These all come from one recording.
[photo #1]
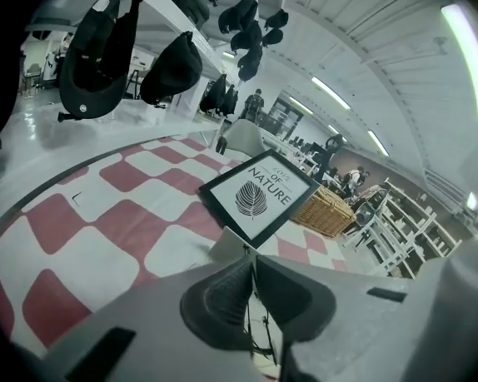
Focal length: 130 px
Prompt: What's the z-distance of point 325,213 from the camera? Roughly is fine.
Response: 29 cm.

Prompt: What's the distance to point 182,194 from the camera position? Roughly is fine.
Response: 22 cm.

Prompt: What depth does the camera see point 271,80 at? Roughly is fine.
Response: 332 cm.

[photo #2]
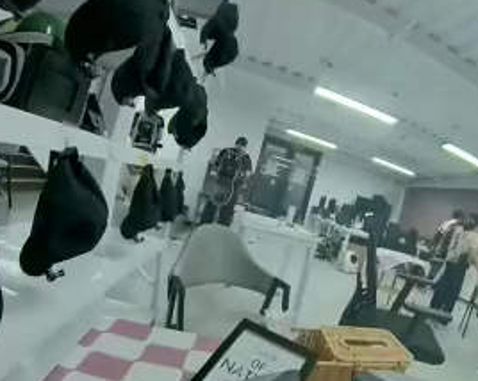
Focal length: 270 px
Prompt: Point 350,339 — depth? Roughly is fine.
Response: 45 cm.

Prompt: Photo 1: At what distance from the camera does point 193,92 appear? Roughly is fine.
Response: 111 cm.

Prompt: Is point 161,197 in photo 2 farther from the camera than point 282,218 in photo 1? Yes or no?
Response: Yes.

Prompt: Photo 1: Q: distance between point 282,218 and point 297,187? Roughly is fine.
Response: 8 cm.

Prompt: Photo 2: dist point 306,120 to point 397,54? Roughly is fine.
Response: 212 cm.

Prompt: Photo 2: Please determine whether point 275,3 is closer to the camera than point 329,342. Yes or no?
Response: No.

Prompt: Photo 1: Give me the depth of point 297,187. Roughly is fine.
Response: 24 cm.

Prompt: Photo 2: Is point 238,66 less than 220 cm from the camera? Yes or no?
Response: No.

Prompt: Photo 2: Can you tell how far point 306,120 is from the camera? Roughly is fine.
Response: 450 cm.

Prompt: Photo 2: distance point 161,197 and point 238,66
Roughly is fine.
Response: 331 cm.

